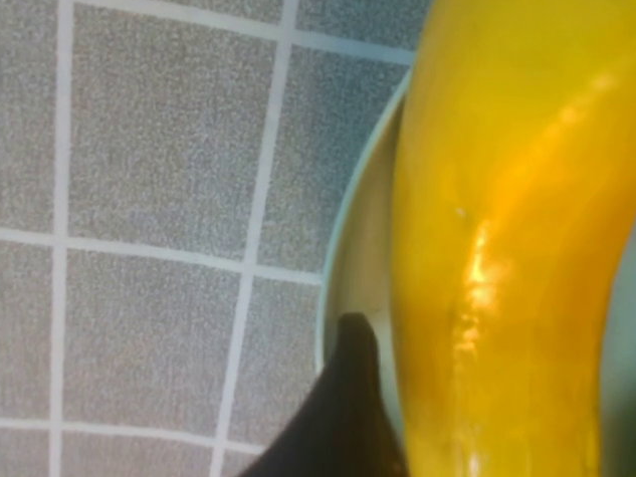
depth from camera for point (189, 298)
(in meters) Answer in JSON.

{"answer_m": 0.134}

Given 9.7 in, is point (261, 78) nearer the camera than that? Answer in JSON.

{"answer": true}

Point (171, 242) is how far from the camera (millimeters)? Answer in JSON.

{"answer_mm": 129}

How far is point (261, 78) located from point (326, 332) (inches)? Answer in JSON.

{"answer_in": 2.2}

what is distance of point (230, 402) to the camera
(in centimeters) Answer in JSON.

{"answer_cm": 14.5}

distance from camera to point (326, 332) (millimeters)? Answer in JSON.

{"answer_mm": 133}

